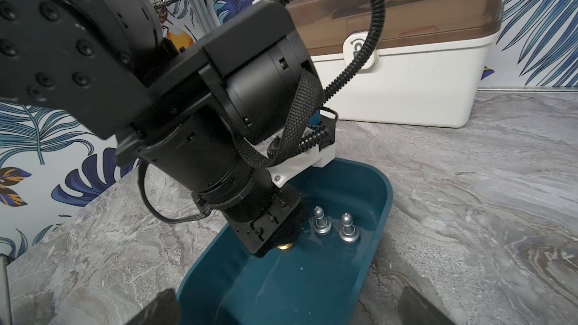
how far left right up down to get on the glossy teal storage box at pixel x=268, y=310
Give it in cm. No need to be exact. 3 cm to the left and 15 cm down.
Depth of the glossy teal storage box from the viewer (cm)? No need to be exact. 25 cm.
